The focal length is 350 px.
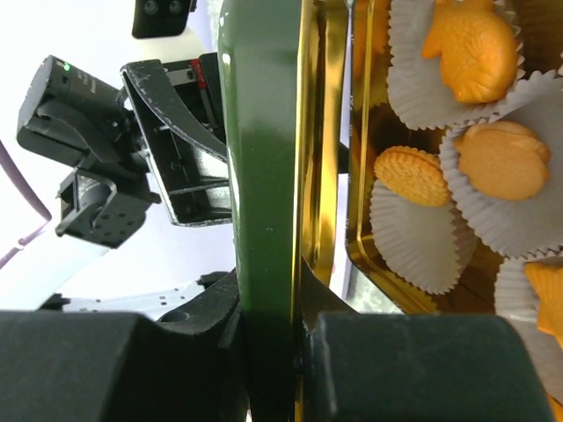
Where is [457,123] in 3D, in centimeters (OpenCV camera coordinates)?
(8.0, -4.0, 16.2)

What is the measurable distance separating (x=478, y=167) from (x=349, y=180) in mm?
85

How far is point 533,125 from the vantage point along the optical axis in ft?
0.46

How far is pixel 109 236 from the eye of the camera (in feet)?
1.08

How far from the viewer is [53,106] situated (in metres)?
0.23

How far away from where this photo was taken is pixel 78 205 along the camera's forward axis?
307 millimetres

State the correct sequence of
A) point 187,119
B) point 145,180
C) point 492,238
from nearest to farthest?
point 492,238
point 187,119
point 145,180

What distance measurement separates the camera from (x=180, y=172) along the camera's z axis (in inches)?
8.48

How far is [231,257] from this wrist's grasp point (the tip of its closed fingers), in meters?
0.78

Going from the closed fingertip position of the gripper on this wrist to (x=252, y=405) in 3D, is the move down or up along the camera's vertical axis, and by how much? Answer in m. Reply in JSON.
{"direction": "down", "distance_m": 0.033}

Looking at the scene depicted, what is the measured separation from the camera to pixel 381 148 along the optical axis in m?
0.21

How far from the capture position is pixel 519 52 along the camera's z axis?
139 mm

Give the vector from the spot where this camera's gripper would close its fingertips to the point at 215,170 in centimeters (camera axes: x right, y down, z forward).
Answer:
(-3.7, -4.2, 5.5)

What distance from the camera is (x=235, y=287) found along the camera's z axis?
0.10 metres

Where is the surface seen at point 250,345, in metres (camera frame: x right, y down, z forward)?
(-0.009, 0.033, 0.083)

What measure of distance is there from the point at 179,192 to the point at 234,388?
0.507ft

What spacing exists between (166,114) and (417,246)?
0.557 ft

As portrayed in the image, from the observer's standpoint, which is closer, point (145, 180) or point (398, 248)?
point (398, 248)

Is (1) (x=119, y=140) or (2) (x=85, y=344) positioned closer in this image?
(2) (x=85, y=344)

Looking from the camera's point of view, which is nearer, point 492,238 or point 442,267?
point 492,238

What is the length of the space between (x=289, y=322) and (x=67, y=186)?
322 mm

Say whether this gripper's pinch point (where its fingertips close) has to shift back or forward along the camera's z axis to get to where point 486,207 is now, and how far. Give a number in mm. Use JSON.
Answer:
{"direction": "forward", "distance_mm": 21}

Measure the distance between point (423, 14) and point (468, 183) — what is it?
3.57 inches

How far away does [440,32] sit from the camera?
0.17 meters

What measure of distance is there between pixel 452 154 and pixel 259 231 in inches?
5.37

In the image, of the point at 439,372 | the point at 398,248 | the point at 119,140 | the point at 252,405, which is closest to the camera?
the point at 439,372

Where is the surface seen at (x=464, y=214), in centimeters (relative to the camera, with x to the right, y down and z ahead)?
(9.1, 0.3, 17.7)
